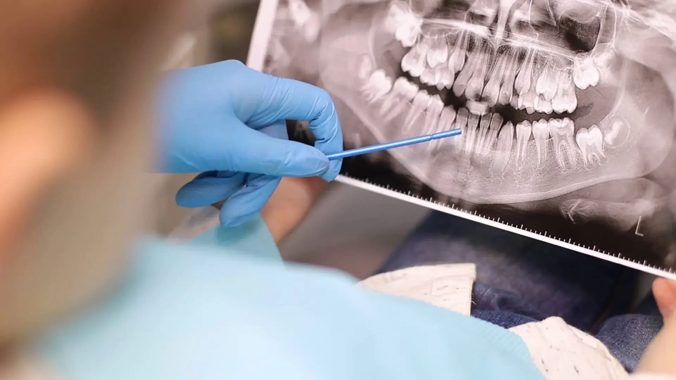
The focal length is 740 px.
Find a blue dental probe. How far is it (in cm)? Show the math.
Position in the image: (394, 144)
Edge pixels: (326, 156), (462, 132)
Span in pixels = sqrt((462 - 326)**2 + (156 - 132)**2) = 138 px
Physical span ~ 9.3 cm
Distance from the camera = focal length * physical span / span in pixels = 740 * 9.3 / 138 = 49.9 cm
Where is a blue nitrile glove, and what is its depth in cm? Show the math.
Position in the image: (243, 135)
Edge pixels: (159, 132), (341, 139)
Span in pixels = sqrt((341 - 159)**2 + (139 - 132)**2) = 182 px
Physical span ~ 11.4 cm
Distance from the camera = focal length * physical span / span in pixels = 740 * 11.4 / 182 = 46.4 cm
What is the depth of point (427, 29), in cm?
50.2
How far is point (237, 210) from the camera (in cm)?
48.9
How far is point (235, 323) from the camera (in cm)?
32.3
